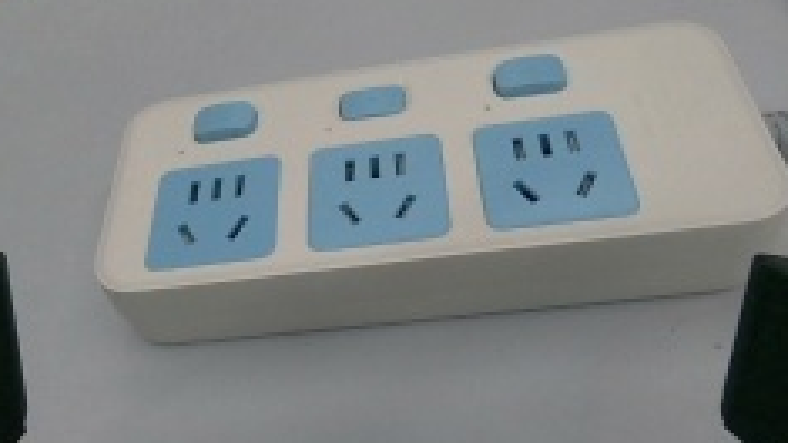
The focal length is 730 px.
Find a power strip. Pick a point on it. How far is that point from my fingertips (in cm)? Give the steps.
Where the fingertips would meet: pixel (381, 320), depth ≈ 11.4 cm
Power strip: pixel (447, 179), depth ≈ 17.8 cm
Forward = object depth − fingertip depth = 17.8 − 11.4 = 6.4 cm
Right of the fingertips ≈ 2.2 cm
Down from the fingertips ≈ -3.0 cm
Distance = √(forward² + right² + down²) = √(6.4² + 2.2² + (-3.0)²) = 7.4 cm
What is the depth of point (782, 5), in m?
0.228
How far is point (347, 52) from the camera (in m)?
0.260
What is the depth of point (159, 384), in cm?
19.6
